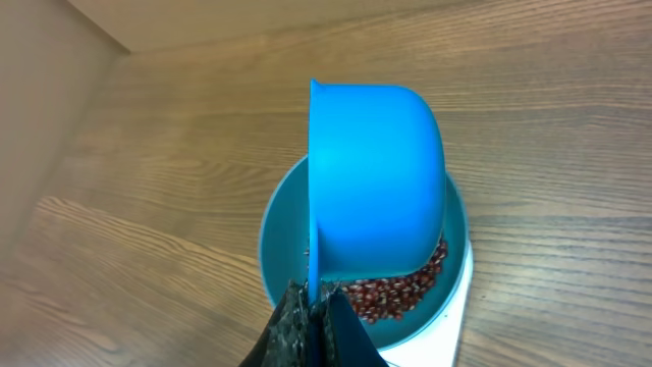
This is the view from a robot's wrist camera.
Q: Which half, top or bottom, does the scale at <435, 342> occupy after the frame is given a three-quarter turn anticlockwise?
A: Bottom
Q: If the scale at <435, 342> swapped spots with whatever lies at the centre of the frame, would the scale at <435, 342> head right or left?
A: Left
